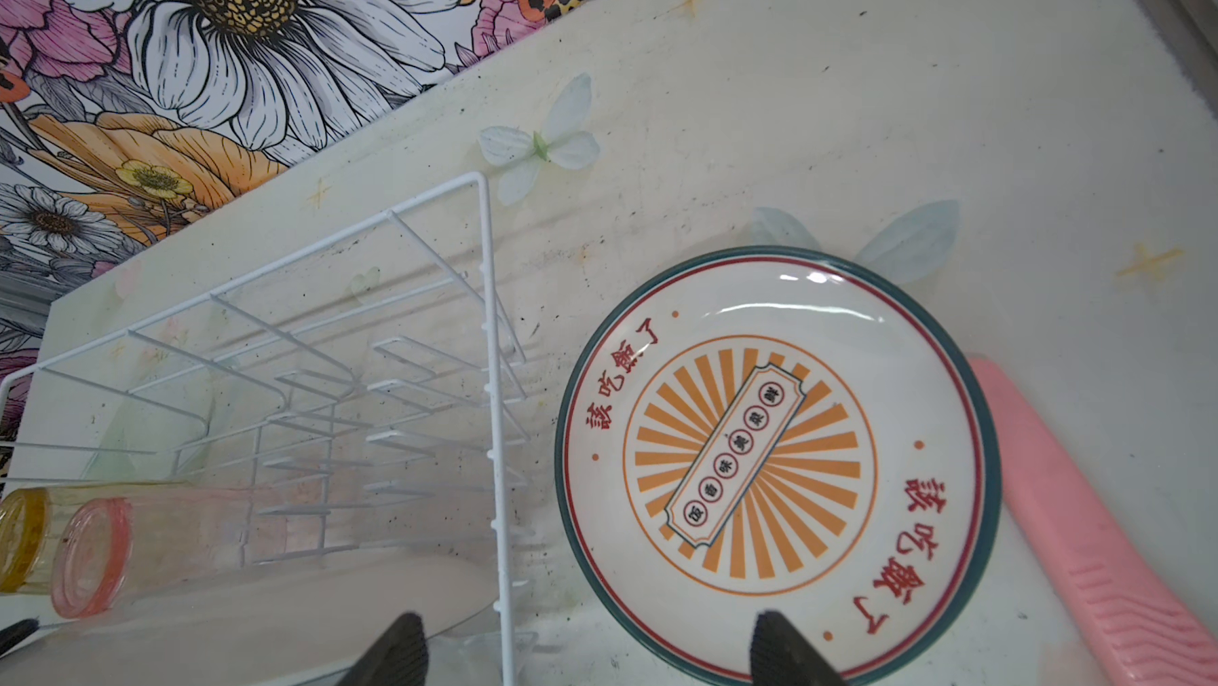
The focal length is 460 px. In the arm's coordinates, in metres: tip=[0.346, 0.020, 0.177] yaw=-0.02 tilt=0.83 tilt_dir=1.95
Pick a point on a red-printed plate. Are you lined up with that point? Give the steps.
Red-printed plate: at (779, 456)
Spot straight below the gripper: (701, 568)
Offset right in the picture ≈ 0.042 m
Offset up in the picture ≈ 0.049 m
Picture right, in the arm's axes = (cos(yaw), sin(yaw)) = (cos(-0.02), sin(-0.02)) = (1.000, -0.020)
Picture up, in the arm's axes = (-sin(yaw), cos(yaw)) = (0.020, 1.000)
Move = offset right × picture right + offset up × picture up = 0.042 × (1.000, -0.020) + 0.049 × (0.020, 1.000) = (0.043, 0.048) m
Goal = tip + move = (0.346, 0.020) + (0.043, 0.048) = (0.389, 0.068) m
Length of the move = √(0.043² + 0.048²) = 0.064 m
Lined up (within 0.02 m)? 0.064 ≥ 0.02, so no
